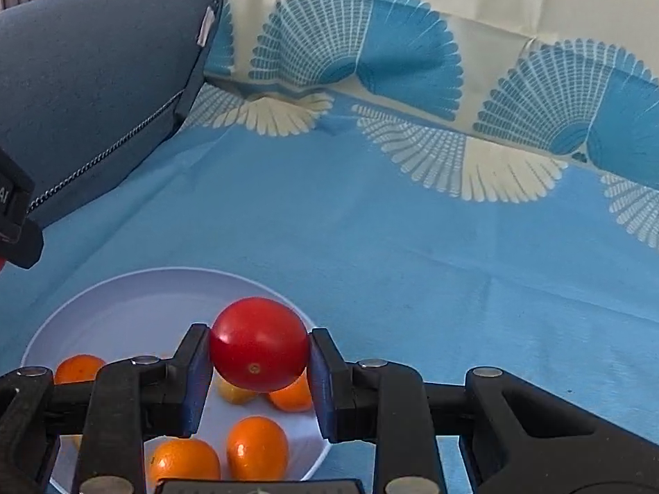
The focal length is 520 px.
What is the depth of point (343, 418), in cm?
9.3
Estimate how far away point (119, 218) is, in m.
0.445
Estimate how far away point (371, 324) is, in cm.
37.9
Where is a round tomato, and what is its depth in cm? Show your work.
Position in the image: (257, 342)
Edges: (259, 297), (259, 391)
Span in pixels = 391 - 297 = 94 px
Real span ≈ 2.4 cm
Distance from the camera = focal length · real span / span in pixels = 520 · 2.4 / 94 = 13.3 cm
